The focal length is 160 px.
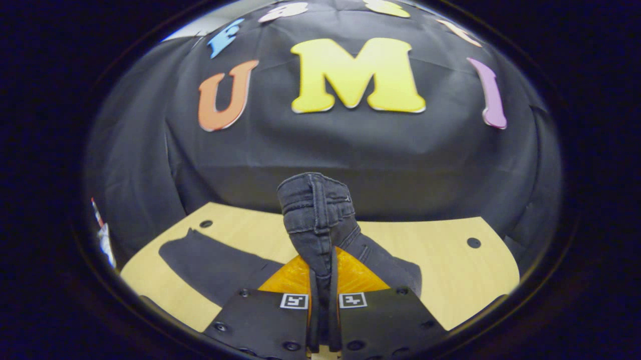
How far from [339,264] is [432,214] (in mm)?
483

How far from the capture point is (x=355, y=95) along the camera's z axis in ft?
1.107

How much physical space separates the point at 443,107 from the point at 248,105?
56.1cm

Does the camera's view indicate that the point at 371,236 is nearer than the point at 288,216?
No

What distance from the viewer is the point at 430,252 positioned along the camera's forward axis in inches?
11.25

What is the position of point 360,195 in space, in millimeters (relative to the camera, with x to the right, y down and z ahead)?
(111, 38, 445)

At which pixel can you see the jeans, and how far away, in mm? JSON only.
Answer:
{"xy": [315, 214], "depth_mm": 114}

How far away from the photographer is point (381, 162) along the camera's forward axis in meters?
0.383

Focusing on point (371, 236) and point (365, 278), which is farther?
point (371, 236)

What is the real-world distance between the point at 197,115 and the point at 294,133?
467 millimetres

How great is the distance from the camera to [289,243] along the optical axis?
38.7 centimetres

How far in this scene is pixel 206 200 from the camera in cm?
61.6

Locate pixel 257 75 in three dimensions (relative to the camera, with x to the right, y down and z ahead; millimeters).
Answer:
(-198, -385, 361)

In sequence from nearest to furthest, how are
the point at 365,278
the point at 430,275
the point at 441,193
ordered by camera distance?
the point at 365,278, the point at 430,275, the point at 441,193

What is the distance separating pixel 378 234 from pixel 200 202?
0.797 meters

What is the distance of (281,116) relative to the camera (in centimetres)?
40.5

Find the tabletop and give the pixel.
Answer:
(450, 279)

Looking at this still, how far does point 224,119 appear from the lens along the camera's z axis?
1.442 ft

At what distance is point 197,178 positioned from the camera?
1.857 ft
